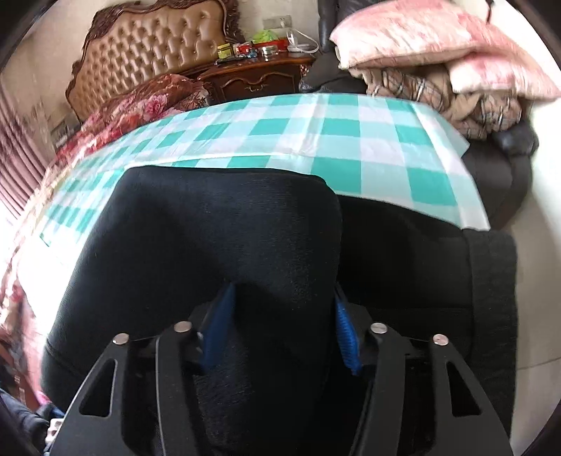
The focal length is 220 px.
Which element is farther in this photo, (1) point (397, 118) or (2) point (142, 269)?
(1) point (397, 118)

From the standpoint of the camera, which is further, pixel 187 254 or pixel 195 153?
pixel 195 153

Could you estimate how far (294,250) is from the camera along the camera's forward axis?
0.363 feet

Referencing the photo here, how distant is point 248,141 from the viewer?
295 millimetres

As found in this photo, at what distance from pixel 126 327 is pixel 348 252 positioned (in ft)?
0.567

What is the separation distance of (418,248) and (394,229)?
0.022 meters

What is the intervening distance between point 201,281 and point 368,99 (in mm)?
413

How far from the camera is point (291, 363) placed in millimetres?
91

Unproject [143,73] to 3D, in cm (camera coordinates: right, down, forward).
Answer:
(-108.0, -124.2, 107.8)

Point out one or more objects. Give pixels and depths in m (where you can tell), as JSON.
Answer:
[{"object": "tufted brown headboard", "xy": [151, 53]}, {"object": "plaid blanket", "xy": [413, 87], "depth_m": 0.415}, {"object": "red floral cover", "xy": [140, 105], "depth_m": 0.797}, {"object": "black pants", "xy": [224, 225], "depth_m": 0.129}, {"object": "dark wooden nightstand", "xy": [259, 77], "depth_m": 0.830}]

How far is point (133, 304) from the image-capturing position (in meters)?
0.127

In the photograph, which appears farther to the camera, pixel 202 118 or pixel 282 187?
pixel 202 118

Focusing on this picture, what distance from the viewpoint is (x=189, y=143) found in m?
0.337

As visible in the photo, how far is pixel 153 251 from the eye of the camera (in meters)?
0.139

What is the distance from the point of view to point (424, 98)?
41.1 cm

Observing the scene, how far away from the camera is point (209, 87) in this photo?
34.73 inches

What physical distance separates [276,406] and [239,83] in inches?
44.94

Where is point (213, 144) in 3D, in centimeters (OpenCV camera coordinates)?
(-10.8, -14.1, 31.4)
